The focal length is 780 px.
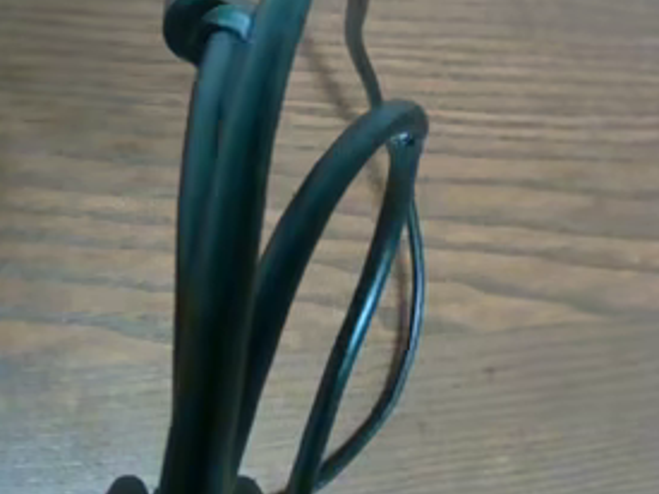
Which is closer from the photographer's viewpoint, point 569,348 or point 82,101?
point 82,101

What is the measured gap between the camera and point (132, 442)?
10.68 inches

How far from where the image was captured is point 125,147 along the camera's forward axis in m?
0.282

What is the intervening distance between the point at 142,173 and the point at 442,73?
13.9 cm

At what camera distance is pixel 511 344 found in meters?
0.343

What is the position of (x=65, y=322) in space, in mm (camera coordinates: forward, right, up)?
(266, -94, -27)

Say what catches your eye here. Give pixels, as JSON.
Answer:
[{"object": "black cable", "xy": [216, 245]}]

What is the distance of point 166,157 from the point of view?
288mm

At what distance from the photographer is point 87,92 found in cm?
27.8

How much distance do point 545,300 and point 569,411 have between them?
0.155 ft

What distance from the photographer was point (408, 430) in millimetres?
318

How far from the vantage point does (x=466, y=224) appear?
341 millimetres

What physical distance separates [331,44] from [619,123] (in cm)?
14.3

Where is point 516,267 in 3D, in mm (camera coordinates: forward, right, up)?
(348, 76, -9)

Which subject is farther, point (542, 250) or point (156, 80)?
point (542, 250)

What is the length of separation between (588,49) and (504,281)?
0.118 m

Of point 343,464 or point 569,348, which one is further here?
point 569,348

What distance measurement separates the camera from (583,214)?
0.366m
